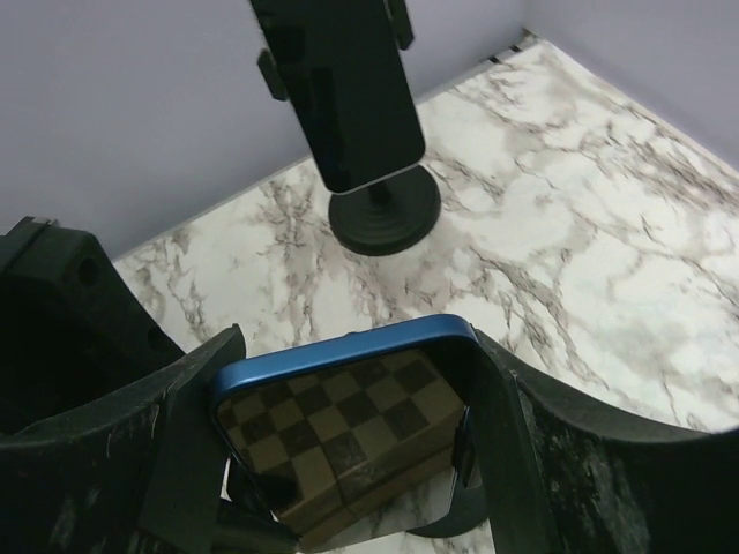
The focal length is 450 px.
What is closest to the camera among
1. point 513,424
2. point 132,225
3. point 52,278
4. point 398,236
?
point 513,424

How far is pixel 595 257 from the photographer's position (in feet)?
1.239

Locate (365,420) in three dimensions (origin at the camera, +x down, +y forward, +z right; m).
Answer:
(0.039, 0.124, -0.002)

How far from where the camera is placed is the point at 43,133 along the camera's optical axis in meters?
0.423

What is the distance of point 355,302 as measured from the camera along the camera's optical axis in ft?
1.347

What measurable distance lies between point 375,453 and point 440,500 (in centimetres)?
5.0

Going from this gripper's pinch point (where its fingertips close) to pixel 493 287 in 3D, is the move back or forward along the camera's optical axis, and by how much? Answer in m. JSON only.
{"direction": "forward", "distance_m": 0.237}

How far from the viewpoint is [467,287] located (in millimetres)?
392

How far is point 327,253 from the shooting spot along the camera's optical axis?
0.446 m

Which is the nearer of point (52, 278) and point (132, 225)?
point (52, 278)

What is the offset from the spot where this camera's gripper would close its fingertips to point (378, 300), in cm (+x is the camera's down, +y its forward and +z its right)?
(-0.1, 25.7, 1.1)

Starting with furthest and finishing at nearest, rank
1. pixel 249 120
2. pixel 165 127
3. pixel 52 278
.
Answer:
pixel 249 120 → pixel 165 127 → pixel 52 278

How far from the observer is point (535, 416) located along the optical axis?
82 millimetres

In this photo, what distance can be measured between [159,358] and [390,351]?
8.6cm

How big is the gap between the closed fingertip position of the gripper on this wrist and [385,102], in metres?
0.178

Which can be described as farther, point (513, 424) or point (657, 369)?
point (657, 369)

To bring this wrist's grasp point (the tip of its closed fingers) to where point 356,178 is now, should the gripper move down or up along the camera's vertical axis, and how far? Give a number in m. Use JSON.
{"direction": "up", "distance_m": 0.085}

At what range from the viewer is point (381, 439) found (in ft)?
0.432

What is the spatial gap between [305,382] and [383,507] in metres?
0.079

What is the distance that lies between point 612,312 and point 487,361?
285 millimetres

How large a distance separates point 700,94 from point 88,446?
1.633 feet

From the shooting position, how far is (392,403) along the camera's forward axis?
12.3 centimetres

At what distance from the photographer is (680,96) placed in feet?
1.347

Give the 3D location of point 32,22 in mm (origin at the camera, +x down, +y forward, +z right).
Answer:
(-207, 362, -274)

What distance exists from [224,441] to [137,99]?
425 millimetres

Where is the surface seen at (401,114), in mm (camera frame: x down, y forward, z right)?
(-102, 279, 18)

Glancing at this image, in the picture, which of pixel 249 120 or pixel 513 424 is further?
pixel 249 120
